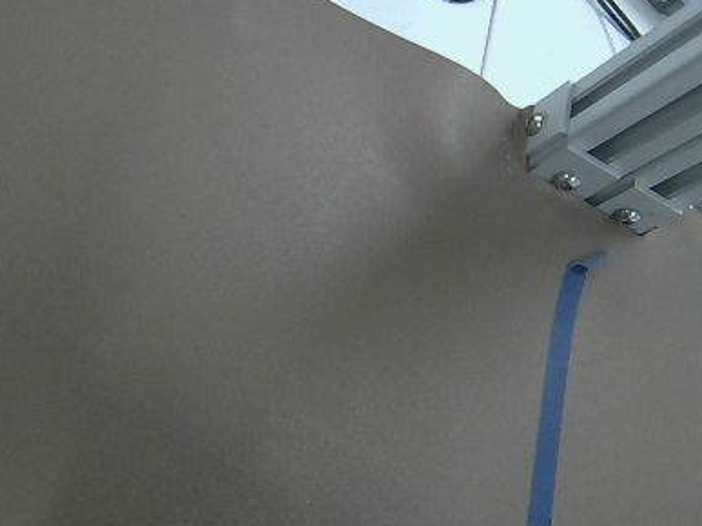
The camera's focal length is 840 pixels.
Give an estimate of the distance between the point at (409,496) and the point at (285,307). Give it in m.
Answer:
About 0.072 m apart.
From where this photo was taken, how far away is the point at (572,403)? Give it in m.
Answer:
About 0.321 m.
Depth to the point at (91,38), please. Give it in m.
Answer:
I'd estimate 0.268 m.
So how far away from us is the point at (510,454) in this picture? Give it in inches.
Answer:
Depth: 11.7 in.
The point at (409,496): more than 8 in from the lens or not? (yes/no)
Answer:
Yes.
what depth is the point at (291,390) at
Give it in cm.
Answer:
I'd estimate 26.3 cm.
